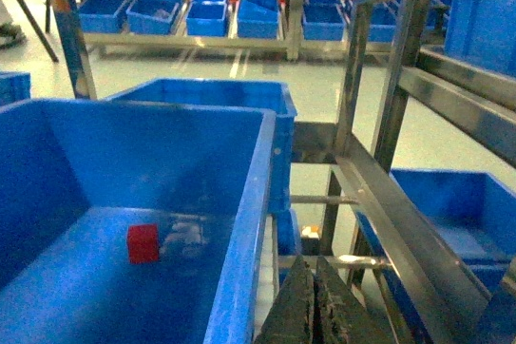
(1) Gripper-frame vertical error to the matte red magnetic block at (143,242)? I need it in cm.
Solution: Shift 22.9 cm down.
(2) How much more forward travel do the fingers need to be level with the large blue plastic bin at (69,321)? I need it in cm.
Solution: Around 18.6 cm forward.
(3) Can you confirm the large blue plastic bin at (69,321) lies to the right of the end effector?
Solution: no
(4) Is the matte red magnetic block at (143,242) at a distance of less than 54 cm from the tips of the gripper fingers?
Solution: yes
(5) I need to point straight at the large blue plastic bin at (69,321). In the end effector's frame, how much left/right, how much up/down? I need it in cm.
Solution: Go 22.5 cm left and 25.1 cm down.
